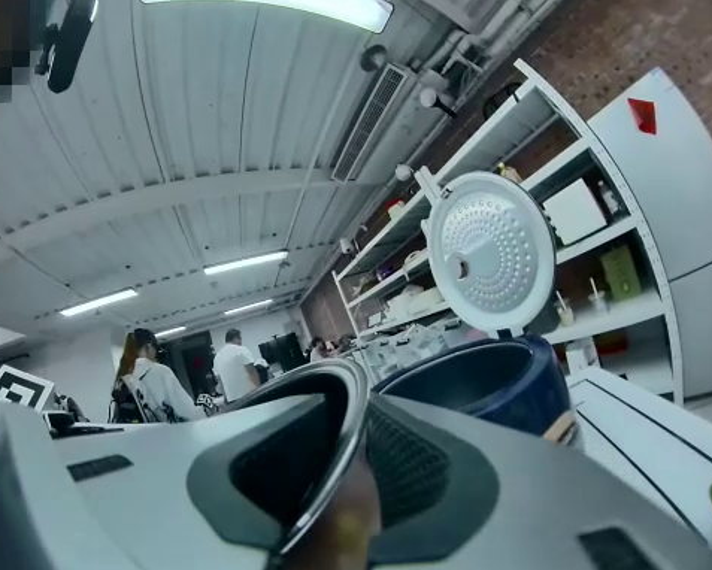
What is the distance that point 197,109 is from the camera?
45.52 inches

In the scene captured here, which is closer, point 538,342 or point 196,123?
point 538,342

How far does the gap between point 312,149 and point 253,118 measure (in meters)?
0.713

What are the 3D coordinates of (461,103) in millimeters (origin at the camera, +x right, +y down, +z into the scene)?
(949, -1589, 1580)

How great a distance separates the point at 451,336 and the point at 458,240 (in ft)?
4.729

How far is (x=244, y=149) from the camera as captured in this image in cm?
169.9

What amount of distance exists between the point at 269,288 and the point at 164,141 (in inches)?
163.00

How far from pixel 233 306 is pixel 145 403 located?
421.5 centimetres

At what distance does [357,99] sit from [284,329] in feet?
16.885

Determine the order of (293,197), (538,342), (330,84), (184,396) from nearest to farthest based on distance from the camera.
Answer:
(538,342), (184,396), (330,84), (293,197)

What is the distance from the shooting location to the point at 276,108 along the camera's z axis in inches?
57.54

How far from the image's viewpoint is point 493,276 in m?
0.346

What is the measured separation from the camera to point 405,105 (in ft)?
5.022

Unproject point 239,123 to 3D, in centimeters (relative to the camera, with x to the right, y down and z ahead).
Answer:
(-90.9, -129.6, 143.5)

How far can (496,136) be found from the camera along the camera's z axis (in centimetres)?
116.5

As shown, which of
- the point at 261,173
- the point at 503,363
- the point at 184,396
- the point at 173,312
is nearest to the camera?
the point at 503,363

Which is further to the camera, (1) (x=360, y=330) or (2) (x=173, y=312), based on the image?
(2) (x=173, y=312)

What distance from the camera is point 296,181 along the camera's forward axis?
217.4cm

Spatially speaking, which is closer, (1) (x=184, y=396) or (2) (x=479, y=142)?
(1) (x=184, y=396)

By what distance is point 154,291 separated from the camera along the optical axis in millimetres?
3060

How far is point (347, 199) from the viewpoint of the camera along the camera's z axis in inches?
125.15

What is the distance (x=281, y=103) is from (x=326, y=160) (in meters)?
0.878

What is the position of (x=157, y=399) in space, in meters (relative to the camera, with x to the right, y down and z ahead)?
(-1.020, 0.596, 0.849)
